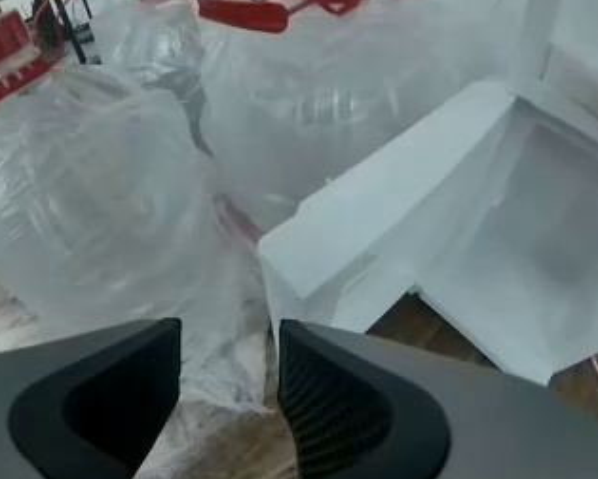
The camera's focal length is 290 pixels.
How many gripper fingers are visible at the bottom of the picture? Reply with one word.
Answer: Two
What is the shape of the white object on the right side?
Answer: Boxy, with flat, angled panels
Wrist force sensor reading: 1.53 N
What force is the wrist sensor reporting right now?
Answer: 1.53 N
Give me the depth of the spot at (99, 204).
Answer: Approximately 7.2 inches.
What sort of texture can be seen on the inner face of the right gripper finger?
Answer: It has a dark, ridged, grid-like texture.
